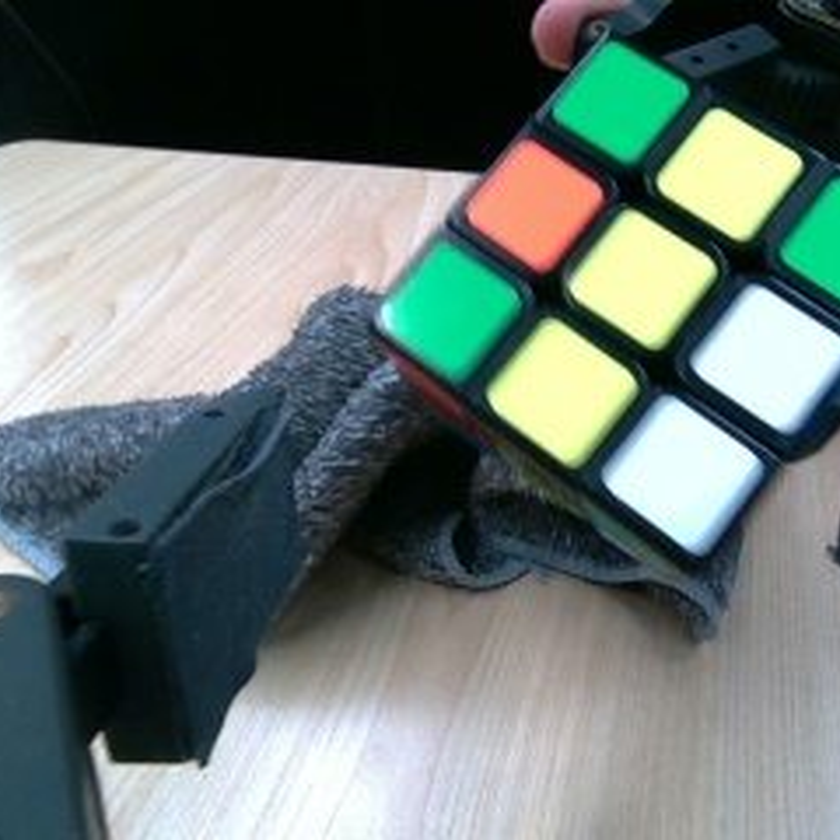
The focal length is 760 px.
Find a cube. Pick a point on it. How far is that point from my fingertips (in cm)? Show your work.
Where the fingertips would meet: at (560, 433), depth ≈ 11.2 cm
Cube: at (652, 299), depth ≈ 11.4 cm
Ahead = object depth − fingertip depth = 11.4 − 11.2 = 0.2 cm
Right of the fingertips ≈ 1.4 cm
Down from the fingertips ≈ -2.0 cm
Total distance = √(ahead² + right² + down²) = √(0.2² + 1.4² + (-2.0)²) = 2.4 cm
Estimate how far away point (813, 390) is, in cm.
11.0
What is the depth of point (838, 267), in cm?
11.4
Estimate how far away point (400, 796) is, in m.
0.18
